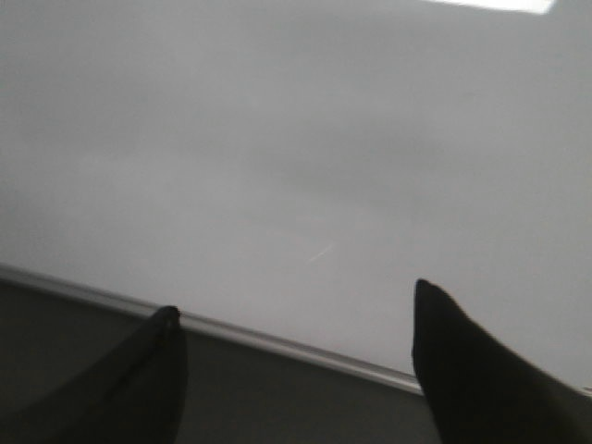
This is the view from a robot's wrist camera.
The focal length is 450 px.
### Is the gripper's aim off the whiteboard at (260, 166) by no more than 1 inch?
Nope.

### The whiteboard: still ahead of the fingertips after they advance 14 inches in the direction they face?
Nope.

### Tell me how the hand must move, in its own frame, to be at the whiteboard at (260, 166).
Left by 1.3 inches / down by 1.0 inches / forward by 10.5 inches.

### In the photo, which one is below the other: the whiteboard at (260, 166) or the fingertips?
The fingertips.

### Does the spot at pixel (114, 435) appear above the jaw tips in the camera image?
Nope.

